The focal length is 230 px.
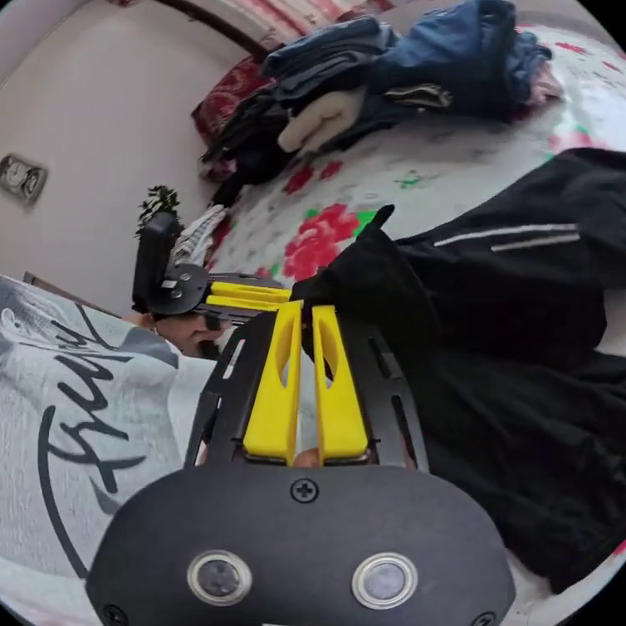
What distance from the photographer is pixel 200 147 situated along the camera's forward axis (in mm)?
1362

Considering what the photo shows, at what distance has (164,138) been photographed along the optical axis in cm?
115.9

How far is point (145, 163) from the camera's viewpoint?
3.711 ft

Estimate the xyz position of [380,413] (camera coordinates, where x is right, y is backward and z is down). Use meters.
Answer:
(0.021, -0.068, 0.031)

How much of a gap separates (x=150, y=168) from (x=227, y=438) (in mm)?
1860

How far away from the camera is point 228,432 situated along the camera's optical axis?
0.062 metres

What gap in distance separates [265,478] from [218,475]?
1.2 cm

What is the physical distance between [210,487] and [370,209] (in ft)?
1.372

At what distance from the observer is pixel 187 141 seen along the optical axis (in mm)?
1278

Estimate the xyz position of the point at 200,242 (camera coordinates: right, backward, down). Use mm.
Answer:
(-485, -907, -304)

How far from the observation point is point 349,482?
0.046m

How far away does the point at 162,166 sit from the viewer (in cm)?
121.9

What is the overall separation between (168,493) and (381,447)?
0.058m

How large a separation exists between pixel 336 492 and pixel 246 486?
0.021 m

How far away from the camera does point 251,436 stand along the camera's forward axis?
0.061 metres

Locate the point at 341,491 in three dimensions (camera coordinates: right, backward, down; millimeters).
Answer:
(7, -45, 41)

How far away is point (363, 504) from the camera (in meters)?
0.042
